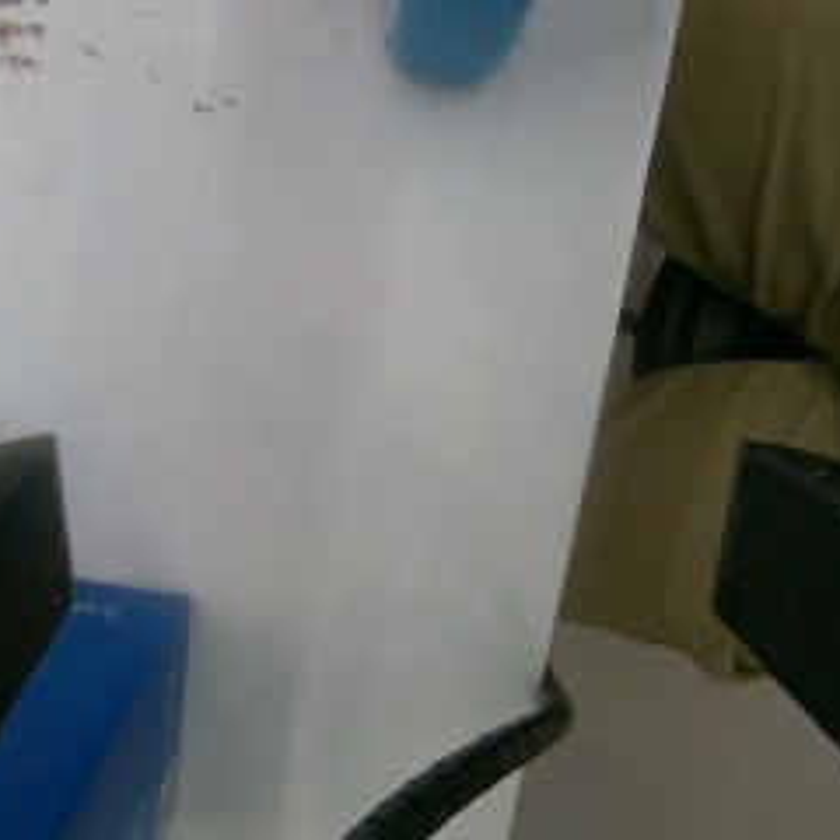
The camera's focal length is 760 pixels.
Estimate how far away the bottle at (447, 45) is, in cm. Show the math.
True span ≈ 4.1 cm
Edges: (386, 45), (512, 45)
Apparent span = 512 − 386 = 126 px
Depth = focal length × true span ÷ apparent span = 760 × 4.1 ÷ 126 = 24.7 cm
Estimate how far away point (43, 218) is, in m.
0.275
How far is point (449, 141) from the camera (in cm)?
26.8
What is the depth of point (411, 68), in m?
0.259
